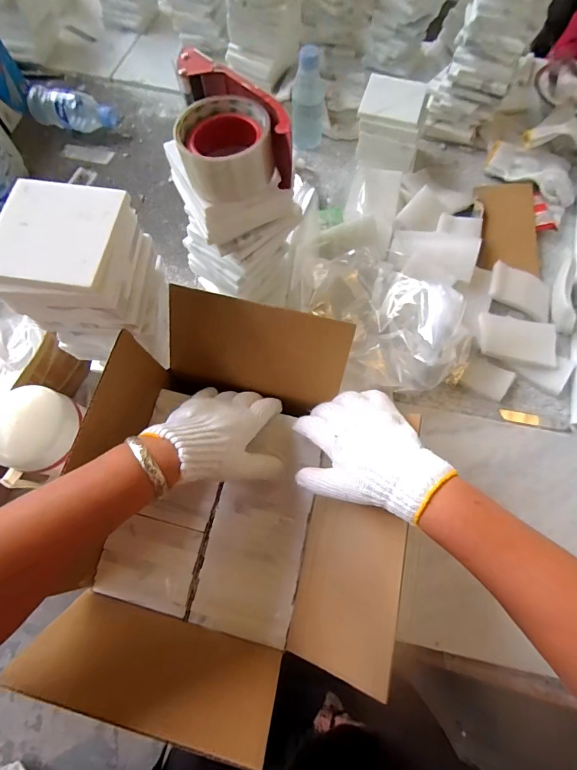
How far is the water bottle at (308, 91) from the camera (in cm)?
67.9
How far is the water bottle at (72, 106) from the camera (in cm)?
73.2
